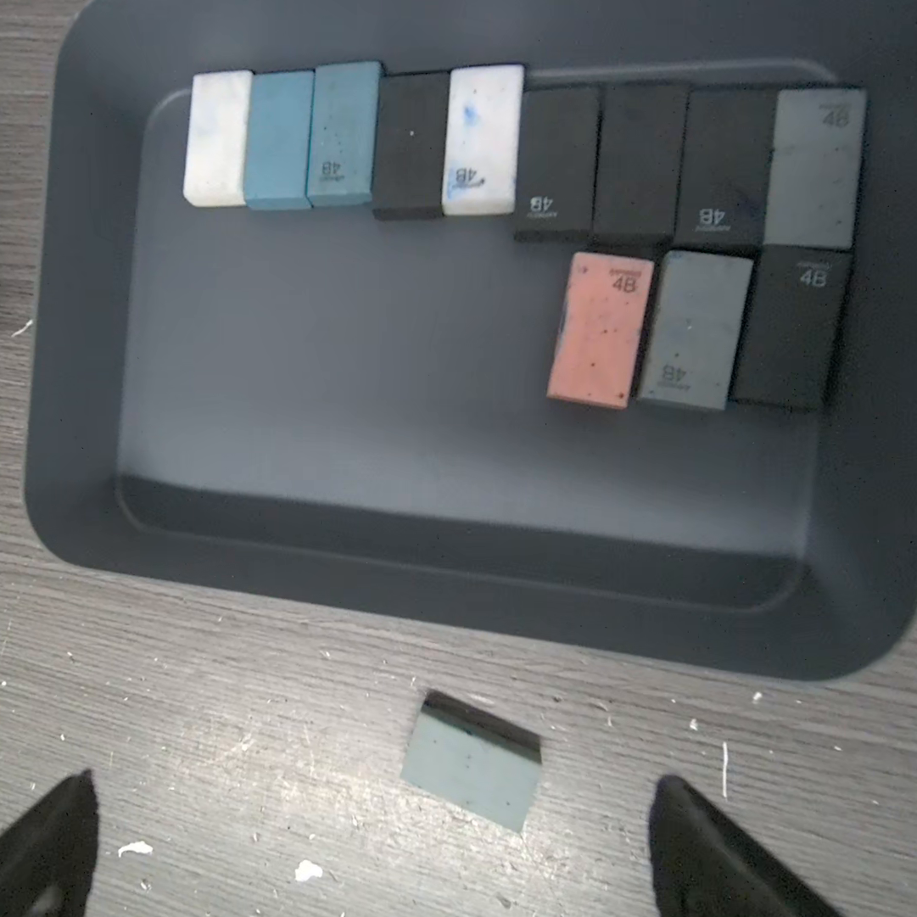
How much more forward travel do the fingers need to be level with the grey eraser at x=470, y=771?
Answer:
The forward offset of the grey eraser at x=470, y=771 from the gripper's fingertips along the approach axis is 7.3 centimeters.
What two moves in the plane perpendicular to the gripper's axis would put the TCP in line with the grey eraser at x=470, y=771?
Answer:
The in-plane displacement from the gripper axis to the grey eraser at x=470, y=771 amounts to 2.8 centimeters to the right and 8.7 centimeters down.
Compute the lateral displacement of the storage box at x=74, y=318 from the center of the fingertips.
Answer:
The lateral offset of the storage box at x=74, y=318 from the gripper fingertips is 11.7 centimeters to the left.
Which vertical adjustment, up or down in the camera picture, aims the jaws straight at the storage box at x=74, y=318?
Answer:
To point right at the storage box at x=74, y=318, the image-frame shift for the gripper is up.
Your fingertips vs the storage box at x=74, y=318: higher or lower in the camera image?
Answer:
In the camera image, the fingertips appear lower than the storage box at x=74, y=318.
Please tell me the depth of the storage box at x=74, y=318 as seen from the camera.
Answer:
The camera depth at the storage box at x=74, y=318 is 21.2 centimeters.
